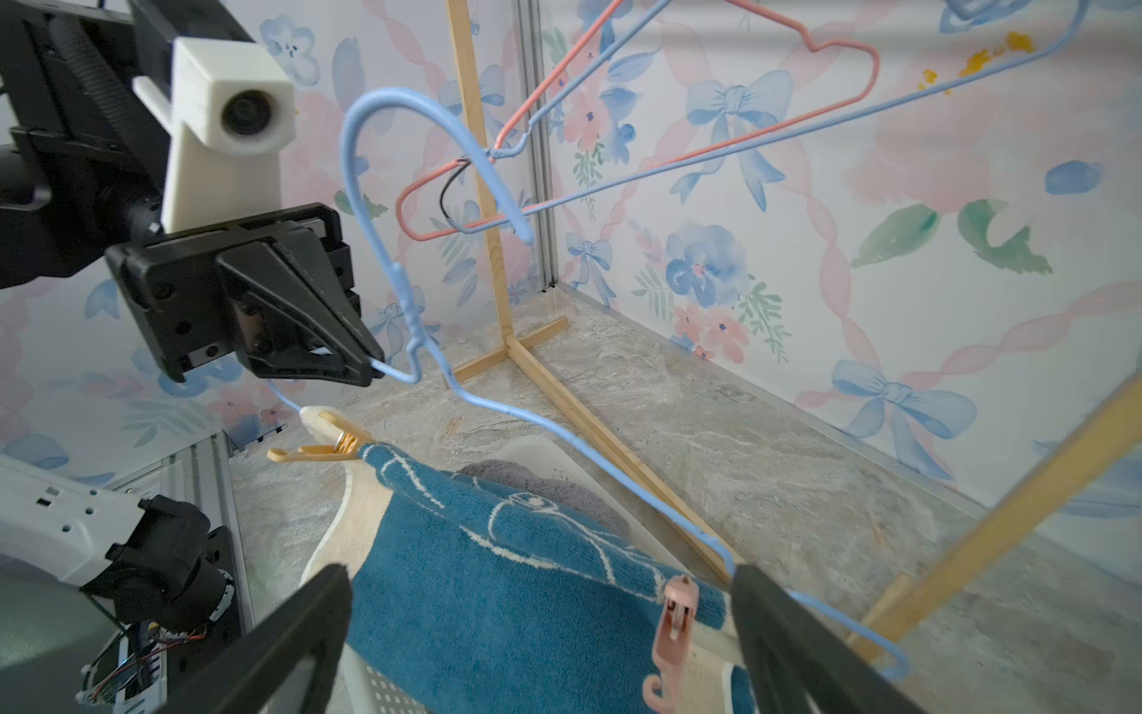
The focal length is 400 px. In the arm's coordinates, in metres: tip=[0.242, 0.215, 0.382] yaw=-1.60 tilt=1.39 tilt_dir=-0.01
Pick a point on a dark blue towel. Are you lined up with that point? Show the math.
Dark blue towel: pixel (513, 593)
Spot straight below the gripper: below the image
Error right in the image ≈ -0.042 m
Error up in the image ≈ 0.087 m
Image right, in the arm's axes = (cos(yaw), sin(yaw)) = (cos(-1.60), sin(-1.60)) = (-0.029, -1.000)
Image up, in the arm's axes = (-sin(yaw), cos(yaw)) = (1.000, -0.029)
Move = error right * image right + error up * image up = -0.042 * (-0.029, -1.000) + 0.087 * (1.000, -0.029) = (0.088, 0.039) m
New position = tip + move = (0.242, 0.215) + (0.088, 0.039) = (0.330, 0.254) m
Distance to move = sqrt(0.088^2 + 0.039^2) = 0.096 m
Lined up (within 0.02 m)? 0.096 >= 0.02, so no
